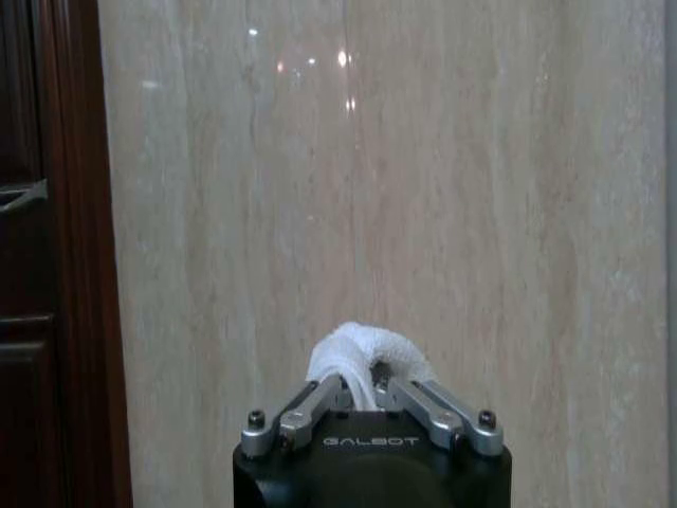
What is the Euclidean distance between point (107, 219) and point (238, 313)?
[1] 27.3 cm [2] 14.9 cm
2

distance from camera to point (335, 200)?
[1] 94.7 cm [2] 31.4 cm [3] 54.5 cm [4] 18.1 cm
2

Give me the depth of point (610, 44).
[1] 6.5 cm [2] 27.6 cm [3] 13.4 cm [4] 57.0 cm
2

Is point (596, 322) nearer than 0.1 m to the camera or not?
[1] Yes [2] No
2

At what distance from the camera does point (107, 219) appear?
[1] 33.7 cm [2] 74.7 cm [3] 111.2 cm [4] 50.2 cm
1

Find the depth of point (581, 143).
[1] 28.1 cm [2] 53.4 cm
1

